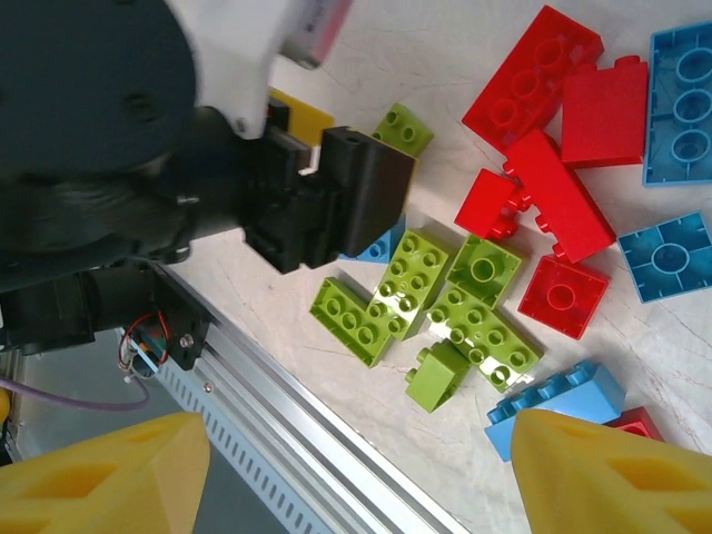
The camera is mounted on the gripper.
### Is the blue brick @ (x=669, y=255) inside a full-height crop that spans from the image's right edge to the gripper?
[A] no
[B] yes
B

### If this photo were rotated 90 degrees clockwise, would the blue brick @ (x=669, y=255) end up nearer the top or bottom?
[A] top
[B] bottom
B

### Which direction of camera yaw, right or left, would bring the red lego @ (x=520, y=99) closer to the middle of the image?
[A] right
[B] left
A

### Going by the picture, should the red lego @ (x=520, y=99) be shifted left or right to make it less off-centre?
[A] left
[B] right
A

### If the gripper sweeps from the far left of the camera view to the far right, does it pass the green brick @ (x=503, y=355) after or before passing its current position?
[A] before
[B] after
B

